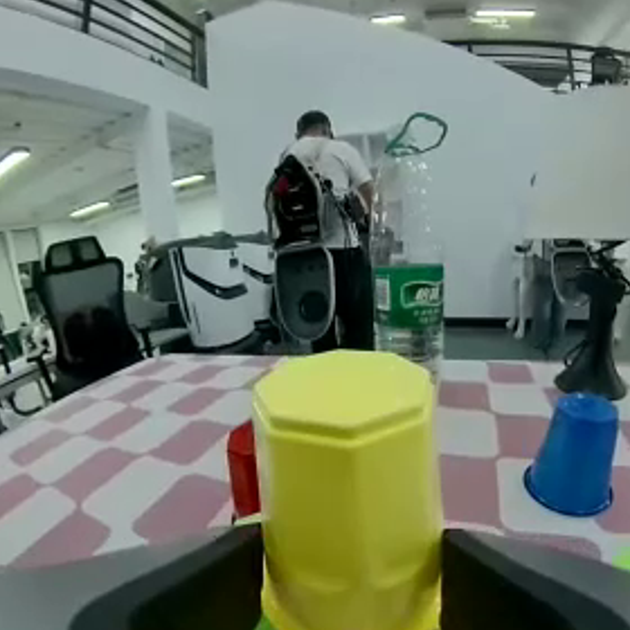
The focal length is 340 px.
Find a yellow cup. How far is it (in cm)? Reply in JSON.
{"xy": [343, 421], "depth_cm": 7.0}
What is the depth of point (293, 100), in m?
2.58
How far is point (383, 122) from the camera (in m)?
2.52
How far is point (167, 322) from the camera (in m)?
2.20
